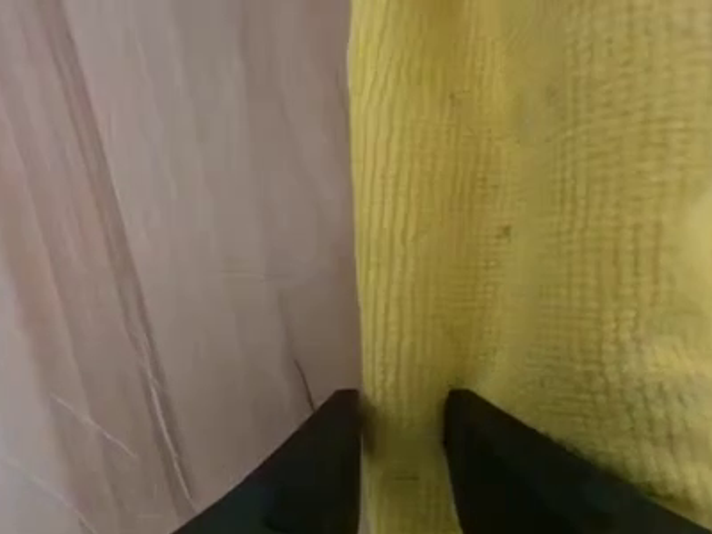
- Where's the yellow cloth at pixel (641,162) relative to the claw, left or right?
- Right
